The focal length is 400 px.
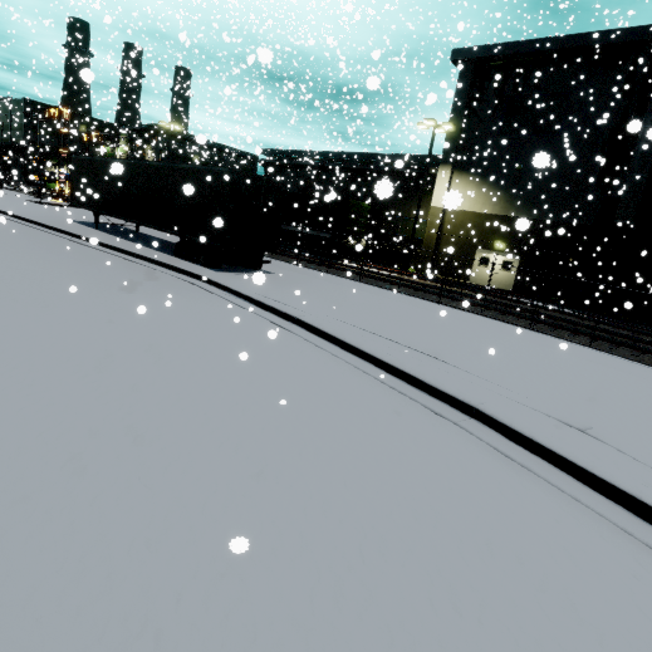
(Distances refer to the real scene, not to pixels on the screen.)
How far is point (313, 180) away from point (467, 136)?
15994 mm

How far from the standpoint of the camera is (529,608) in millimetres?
3185

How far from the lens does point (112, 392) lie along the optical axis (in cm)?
535

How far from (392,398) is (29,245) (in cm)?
1526

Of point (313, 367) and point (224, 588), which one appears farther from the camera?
point (313, 367)

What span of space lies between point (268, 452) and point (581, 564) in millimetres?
3181

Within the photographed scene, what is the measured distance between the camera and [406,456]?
16.4ft

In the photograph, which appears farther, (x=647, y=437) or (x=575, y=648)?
(x=647, y=437)

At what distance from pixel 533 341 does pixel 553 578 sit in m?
10.5

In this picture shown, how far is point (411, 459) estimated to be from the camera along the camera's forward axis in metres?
4.96

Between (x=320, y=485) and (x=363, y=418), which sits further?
(x=363, y=418)

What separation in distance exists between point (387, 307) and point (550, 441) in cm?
827

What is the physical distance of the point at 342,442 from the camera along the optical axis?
509 cm

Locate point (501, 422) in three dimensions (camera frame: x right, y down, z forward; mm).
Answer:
(2575, 1404, 5915)

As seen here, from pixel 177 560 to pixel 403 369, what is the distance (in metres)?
5.05

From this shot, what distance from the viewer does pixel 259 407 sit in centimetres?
563

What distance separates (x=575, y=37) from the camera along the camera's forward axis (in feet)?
74.5

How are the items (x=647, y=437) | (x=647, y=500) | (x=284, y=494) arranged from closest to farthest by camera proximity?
(x=284, y=494) < (x=647, y=500) < (x=647, y=437)

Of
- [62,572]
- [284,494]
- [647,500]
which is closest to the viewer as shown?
[62,572]

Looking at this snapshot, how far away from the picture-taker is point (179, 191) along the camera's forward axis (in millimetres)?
15918

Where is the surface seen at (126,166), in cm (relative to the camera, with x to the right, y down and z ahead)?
(-936, -751, 1865)

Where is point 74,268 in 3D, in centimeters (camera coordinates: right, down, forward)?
(-778, -181, 1250)

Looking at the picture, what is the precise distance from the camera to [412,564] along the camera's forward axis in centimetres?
341
